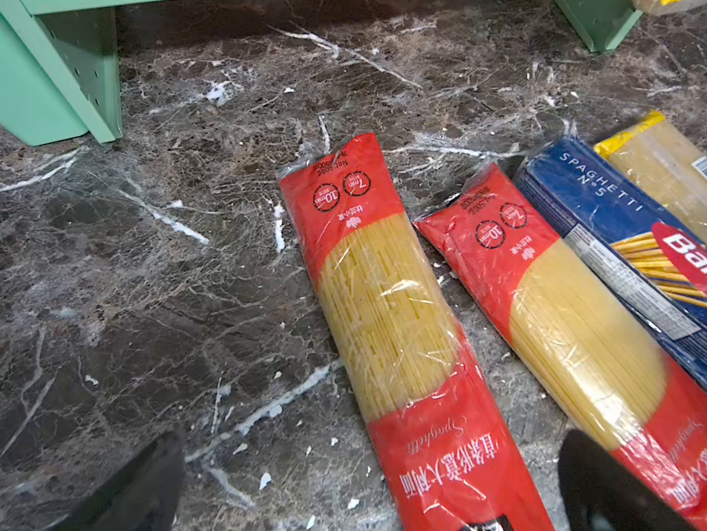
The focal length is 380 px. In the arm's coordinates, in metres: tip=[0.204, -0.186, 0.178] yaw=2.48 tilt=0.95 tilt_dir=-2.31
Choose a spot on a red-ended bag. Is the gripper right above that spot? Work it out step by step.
Red-ended bag: pixel (475, 520)
Going straight down, the gripper lands at: (333, 450)
Offset right in the picture ≈ 0.075 m
Offset up in the picture ≈ -0.031 m
Picture right, in the arm's axes = (cos(yaw), sin(yaw)) = (cos(2.48), sin(2.48)) = (-0.789, 0.614)
Picture up, in the arm's axes = (-sin(yaw), cos(yaw)) = (-0.614, -0.789)
Move = offset right × picture right + offset up × picture up = 0.075 × (-0.789, 0.614) + (-0.031) × (-0.614, -0.789) = (-0.040, 0.071) m
Goal = tip + move = (0.204, -0.186) + (-0.040, 0.071) = (0.164, -0.115) m
Distance to move = √((-0.040)² + 0.071²) = 0.081 m
Lined up (within 0.02 m)? 0.081 ≥ 0.02, so no
